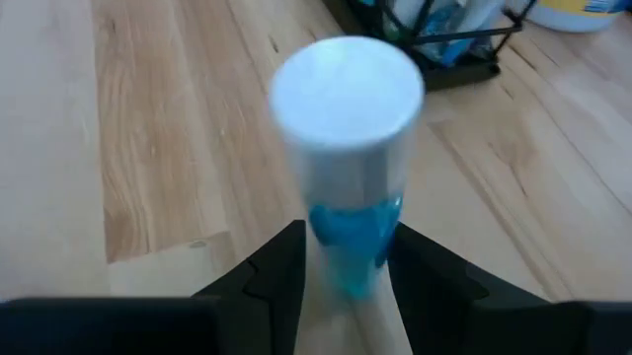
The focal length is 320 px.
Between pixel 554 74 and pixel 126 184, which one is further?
pixel 554 74

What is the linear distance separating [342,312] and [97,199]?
10.4 cm

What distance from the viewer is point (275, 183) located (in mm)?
139

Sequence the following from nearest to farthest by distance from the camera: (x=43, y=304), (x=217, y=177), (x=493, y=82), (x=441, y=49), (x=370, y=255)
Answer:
(x=43, y=304) < (x=370, y=255) < (x=217, y=177) < (x=441, y=49) < (x=493, y=82)

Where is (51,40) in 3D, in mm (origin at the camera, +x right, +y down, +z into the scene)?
(-139, -72, 167)

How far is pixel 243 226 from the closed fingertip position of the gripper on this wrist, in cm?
4.3

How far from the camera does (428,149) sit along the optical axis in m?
0.161

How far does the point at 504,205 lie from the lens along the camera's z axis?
0.149m

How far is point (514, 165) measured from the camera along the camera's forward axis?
16.3cm

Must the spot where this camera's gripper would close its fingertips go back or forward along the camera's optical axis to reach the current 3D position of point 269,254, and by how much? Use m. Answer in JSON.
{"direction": "back", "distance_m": 0.031}

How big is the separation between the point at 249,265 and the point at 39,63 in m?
0.168

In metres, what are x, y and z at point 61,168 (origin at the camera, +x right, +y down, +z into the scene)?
(-0.104, -0.004, 0.130)

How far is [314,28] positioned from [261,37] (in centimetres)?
3.6

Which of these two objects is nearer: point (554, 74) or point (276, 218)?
point (276, 218)

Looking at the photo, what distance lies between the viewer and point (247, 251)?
122mm

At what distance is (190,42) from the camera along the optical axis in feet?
0.591

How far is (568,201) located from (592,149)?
0.047 m

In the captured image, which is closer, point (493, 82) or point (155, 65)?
point (155, 65)

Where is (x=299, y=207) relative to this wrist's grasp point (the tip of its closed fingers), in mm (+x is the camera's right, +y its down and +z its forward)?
(-17, -6, 25)

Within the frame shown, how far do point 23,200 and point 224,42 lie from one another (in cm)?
12.2

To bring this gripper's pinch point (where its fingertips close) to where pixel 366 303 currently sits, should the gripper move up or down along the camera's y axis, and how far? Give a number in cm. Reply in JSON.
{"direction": "down", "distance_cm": 2.7}

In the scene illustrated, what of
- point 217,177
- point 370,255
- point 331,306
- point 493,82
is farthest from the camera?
point 493,82

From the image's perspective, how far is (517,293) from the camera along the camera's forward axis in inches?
2.39

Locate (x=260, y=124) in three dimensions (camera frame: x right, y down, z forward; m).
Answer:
(-0.027, -0.026, 0.156)

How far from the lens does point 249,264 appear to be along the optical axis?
72 millimetres

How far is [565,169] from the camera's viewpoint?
166 mm

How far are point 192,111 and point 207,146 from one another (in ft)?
0.074
